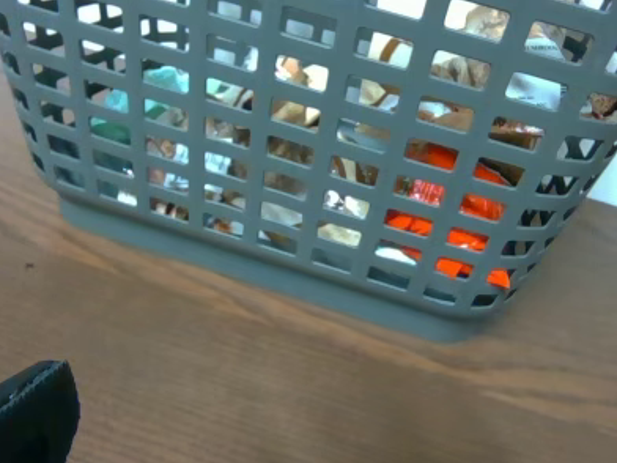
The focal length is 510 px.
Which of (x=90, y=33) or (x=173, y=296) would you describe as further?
(x=173, y=296)

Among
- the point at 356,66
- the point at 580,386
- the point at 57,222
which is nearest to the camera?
the point at 356,66

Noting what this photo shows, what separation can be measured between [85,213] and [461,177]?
0.866ft

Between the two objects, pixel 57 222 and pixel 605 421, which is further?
pixel 57 222

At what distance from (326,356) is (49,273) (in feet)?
0.613

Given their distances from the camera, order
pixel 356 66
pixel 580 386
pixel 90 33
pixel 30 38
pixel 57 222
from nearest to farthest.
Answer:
pixel 356 66 → pixel 90 33 → pixel 30 38 → pixel 580 386 → pixel 57 222

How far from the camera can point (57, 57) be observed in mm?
292

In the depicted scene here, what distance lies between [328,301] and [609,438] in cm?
19.9

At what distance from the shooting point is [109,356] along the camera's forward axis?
30.2 cm

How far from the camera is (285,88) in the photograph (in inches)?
9.97

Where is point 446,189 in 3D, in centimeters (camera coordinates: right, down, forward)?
(7.2, -2.2, 26.1)

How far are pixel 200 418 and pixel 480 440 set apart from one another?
159 mm

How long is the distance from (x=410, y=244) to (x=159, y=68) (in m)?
0.170

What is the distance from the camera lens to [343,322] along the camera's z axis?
1.155 feet

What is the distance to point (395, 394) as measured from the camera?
309 millimetres

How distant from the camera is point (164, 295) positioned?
0.347 meters

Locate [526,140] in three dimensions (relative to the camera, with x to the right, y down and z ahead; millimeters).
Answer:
(111, -46, 248)

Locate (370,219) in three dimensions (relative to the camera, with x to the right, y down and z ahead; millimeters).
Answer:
(36, -7, 290)

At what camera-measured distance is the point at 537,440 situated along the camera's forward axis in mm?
296

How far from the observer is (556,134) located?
22.9cm

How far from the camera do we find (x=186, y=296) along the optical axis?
34.9 centimetres

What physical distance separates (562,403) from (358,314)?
0.147 m
